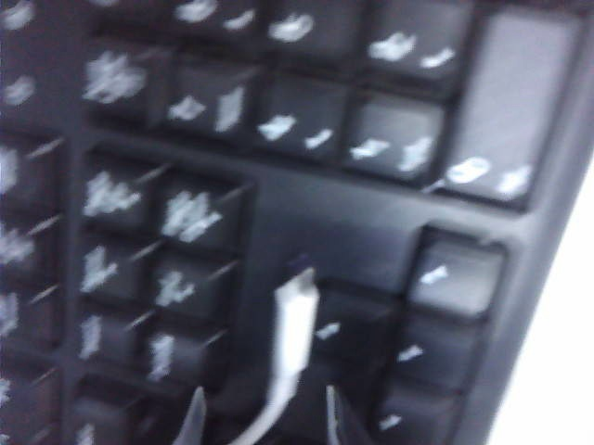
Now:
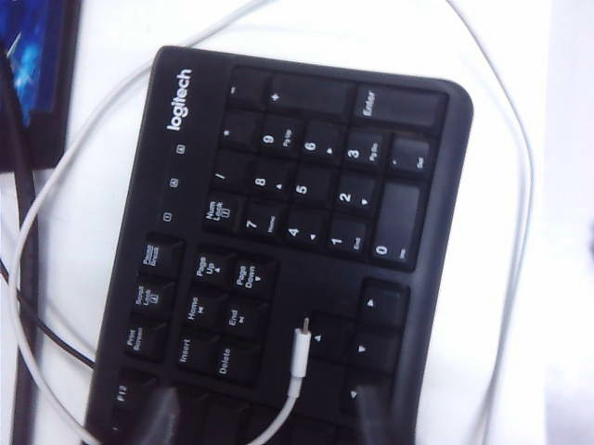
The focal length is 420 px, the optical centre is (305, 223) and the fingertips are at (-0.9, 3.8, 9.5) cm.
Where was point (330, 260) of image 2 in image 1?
[352, 189]
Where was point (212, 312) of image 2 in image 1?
[128, 278]
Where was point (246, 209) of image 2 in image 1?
[173, 79]
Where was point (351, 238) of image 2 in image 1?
[395, 146]
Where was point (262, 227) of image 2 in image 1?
[209, 118]
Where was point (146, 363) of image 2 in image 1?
[35, 347]
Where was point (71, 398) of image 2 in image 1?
out of view
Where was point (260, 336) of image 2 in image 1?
[224, 315]
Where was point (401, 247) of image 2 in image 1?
[507, 166]
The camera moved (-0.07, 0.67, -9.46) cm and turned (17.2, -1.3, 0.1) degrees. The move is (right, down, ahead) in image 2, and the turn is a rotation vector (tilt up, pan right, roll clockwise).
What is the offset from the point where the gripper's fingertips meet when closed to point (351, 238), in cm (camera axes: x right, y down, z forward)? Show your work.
Match in image 1: (395, 146)
Lens distortion: small
With the camera's turn undone = (395, 146) rotated by (-17.2, 1.3, -0.1) degrees = (404, 273)
Disparity in x = 404 − 351 = 53 px
Pixels from centre = 404 − 305 = 99 px
Depth = (focal length × move right − pixels from centre × move ahead) / disparity = (420 × (-0.07) − 99 × (-9.46)) / 53 = (-29.4 − (-936.54)) / 53 = 907.14 / 53 = 17.1 cm
Right of the camera = (x − centre x) × depth / focal length = (351 − 305) × 17.1 / 420 = 1.9 cm
Down from the camera = (y − centre y) × depth / focal length = (238 − 223) × 17.1 / 420 = 0.6 cm
From the fingertips = (right, down, depth) − fingertips = (1.9, 0.6, 17.1) − (-0.9, 3.8, 9.5) = (2.8, -3.2, 7.6) cm
Is that point where the fingertips would close? no
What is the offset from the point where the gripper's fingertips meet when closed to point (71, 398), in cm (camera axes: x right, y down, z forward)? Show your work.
Match in image 1: out of view, so can't triangulate
Depth ≈ 21.9 cm
Right of the camera = (x − centre x) × depth / focal length = (71 − 305) × 21.9 / 420 = -12.2 cm
Down from the camera = (y − centre y) × depth / focal length = (398 − 223) × 21.9 / 420 = 9.1 cm
From the fingertips = (right, down, depth) − fingertips = (-12.2, 9.1, 21.9) − (-0.9, 3.8, 9.5) = (-11.3, 5.3, 12.4) cm
Is that point where the fingertips would close? no
